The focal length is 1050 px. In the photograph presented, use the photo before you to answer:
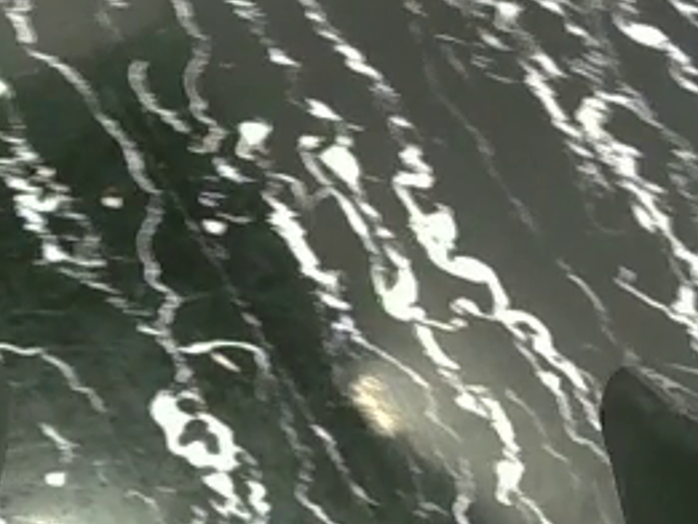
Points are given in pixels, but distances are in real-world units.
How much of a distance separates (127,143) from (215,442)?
0.144m

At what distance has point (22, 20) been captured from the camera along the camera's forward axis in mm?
480

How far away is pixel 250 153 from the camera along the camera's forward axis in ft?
1.671

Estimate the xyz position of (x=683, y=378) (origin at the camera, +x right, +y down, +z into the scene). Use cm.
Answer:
(18.6, 6.5, 58.5)

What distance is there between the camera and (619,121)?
624 millimetres

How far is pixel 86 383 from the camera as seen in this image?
0.441 metres

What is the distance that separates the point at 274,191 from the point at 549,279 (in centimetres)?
16.1

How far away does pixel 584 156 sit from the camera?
23.74 inches

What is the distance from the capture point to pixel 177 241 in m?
0.479

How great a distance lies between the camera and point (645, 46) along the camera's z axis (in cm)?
65.4

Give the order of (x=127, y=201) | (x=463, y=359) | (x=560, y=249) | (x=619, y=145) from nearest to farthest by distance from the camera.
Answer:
(x=127, y=201) → (x=463, y=359) → (x=560, y=249) → (x=619, y=145)

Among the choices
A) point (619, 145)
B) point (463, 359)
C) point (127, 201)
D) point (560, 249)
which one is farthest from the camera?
point (619, 145)

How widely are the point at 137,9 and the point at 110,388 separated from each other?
0.620 feet

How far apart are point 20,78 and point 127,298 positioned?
0.113 m

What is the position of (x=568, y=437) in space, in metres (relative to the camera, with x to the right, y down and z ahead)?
(0.112, 0.090, 0.540)

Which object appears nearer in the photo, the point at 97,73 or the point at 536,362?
the point at 97,73

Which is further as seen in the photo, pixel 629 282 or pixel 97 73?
pixel 629 282

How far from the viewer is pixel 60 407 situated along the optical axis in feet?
1.422

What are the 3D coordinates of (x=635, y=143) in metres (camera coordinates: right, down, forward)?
(0.170, -0.071, 0.624)

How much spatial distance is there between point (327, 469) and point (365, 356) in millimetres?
58

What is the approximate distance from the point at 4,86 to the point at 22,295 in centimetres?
9.8

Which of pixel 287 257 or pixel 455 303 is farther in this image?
pixel 455 303

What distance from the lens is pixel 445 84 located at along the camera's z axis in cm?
57.6
